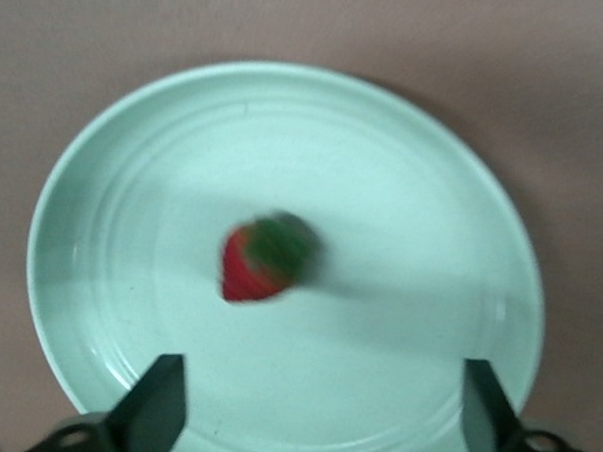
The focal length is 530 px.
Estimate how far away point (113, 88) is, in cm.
20.8
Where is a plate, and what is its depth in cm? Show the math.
Pixel: (107, 173)
Edges: (28, 289), (540, 289)
Size in the image = 540 − 28 = 512 px
Physical size ≈ 19.6 cm
Depth = focal length × physical size / size in the image = 530 × 19.6 / 512 = 20.3 cm
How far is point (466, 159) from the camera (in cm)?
17.4
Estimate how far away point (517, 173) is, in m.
0.20
